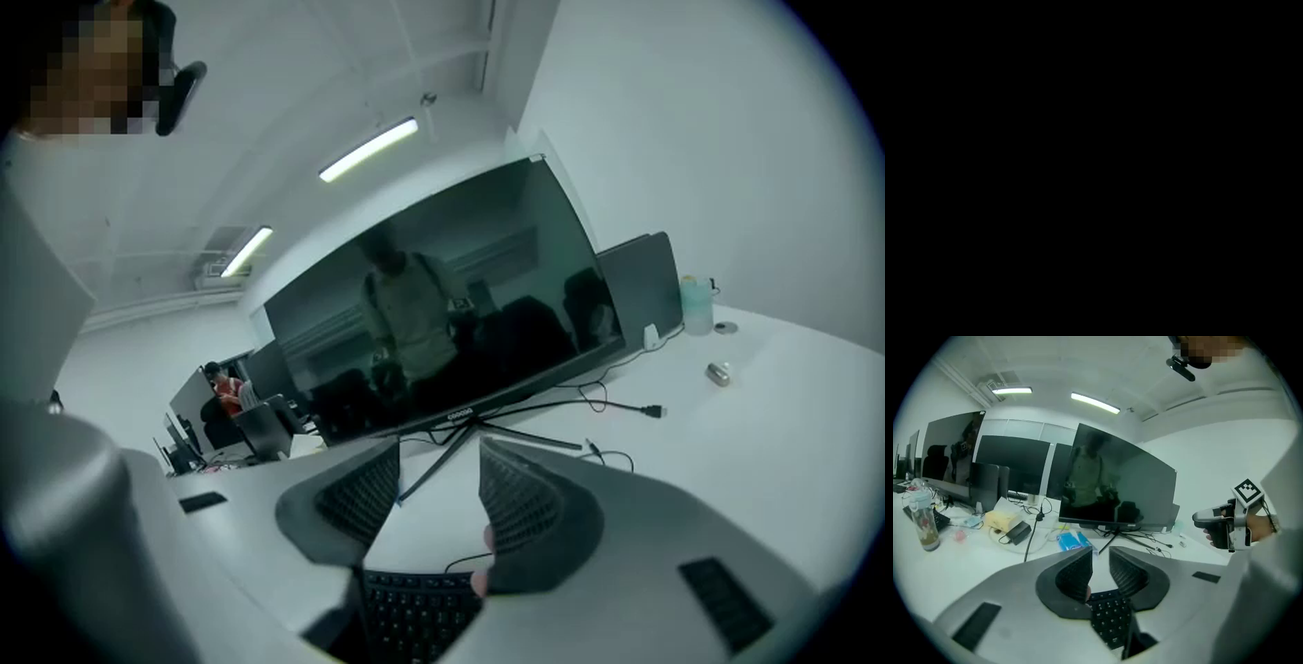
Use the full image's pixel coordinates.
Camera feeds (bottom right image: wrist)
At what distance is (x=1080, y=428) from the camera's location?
285 mm

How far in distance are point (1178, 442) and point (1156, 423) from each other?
1225mm

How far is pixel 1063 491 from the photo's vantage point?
0.293m

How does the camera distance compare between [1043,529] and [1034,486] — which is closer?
[1043,529]

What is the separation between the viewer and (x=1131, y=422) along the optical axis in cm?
261.1

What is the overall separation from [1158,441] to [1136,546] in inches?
101.21

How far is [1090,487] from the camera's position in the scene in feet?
1.055

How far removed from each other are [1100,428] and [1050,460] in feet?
5.488

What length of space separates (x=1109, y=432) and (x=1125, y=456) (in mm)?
2835

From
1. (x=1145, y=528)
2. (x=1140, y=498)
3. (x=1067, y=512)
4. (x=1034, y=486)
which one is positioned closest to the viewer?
(x=1067, y=512)

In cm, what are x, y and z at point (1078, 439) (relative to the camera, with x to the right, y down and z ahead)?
(-6.9, -19.7, 28.9)

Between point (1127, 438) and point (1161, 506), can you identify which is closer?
point (1161, 506)

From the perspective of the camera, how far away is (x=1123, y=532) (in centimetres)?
54.3

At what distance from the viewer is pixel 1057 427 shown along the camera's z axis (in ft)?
6.959

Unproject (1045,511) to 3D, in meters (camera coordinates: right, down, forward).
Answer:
(-0.344, 0.082, 0.572)

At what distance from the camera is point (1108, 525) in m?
0.362

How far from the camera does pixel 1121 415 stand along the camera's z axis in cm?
235.8
